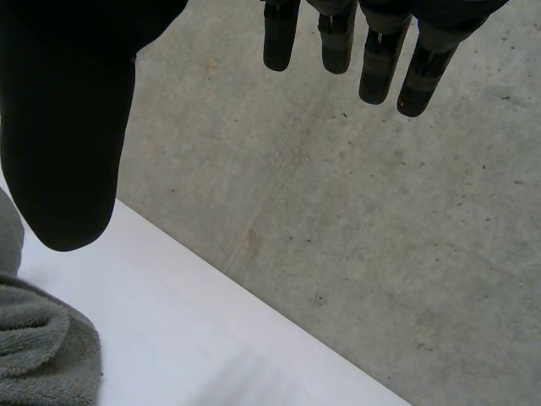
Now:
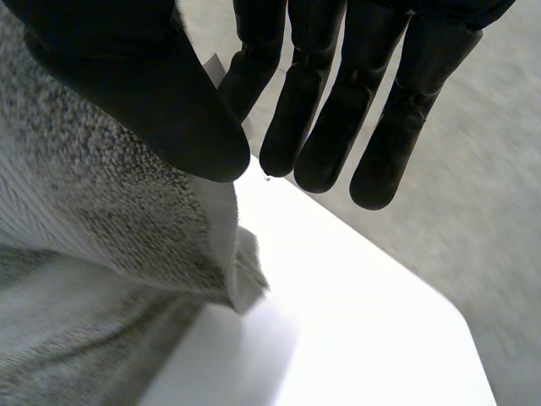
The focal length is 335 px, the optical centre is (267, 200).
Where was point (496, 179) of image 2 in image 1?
[528, 344]
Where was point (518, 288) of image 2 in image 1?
out of view
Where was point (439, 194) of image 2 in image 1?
[473, 357]
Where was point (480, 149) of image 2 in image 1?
[505, 314]
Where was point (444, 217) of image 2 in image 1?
[483, 381]
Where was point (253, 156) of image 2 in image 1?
[285, 319]
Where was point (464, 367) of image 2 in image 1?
out of view
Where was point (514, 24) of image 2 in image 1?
[512, 207]
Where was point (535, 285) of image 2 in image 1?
out of view
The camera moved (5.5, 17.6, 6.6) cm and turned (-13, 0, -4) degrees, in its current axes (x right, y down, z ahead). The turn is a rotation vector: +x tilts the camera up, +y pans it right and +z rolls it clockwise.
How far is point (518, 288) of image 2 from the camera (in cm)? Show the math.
Same point in image 1: out of view, so can't triangulate
Depth ≈ 55.8 cm
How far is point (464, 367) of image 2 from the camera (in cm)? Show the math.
Same point in image 1: out of view, so can't triangulate
Depth ≈ 43.3 cm
